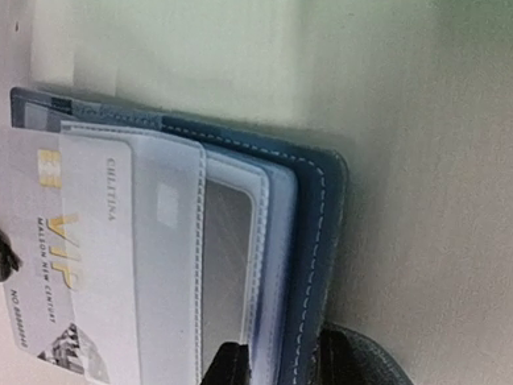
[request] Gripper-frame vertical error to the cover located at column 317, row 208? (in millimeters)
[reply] 35 mm up
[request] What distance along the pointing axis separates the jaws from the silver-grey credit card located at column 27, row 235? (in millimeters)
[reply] 45 mm
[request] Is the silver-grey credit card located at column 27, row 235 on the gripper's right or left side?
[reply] left
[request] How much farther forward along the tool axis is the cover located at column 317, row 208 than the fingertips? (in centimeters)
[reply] 1.2 cm
